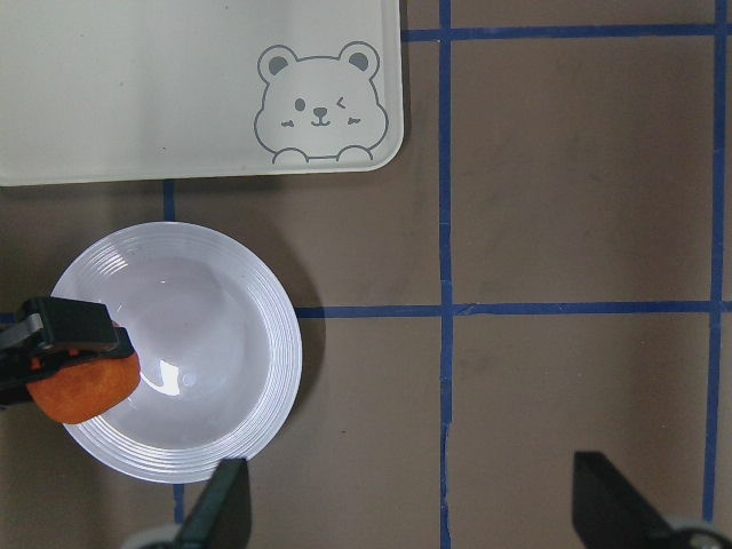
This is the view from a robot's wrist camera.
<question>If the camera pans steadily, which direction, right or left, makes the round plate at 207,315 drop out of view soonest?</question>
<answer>right</answer>
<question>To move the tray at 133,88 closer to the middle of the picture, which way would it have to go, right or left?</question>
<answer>right</answer>
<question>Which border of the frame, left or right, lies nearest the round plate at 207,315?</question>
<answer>left</answer>
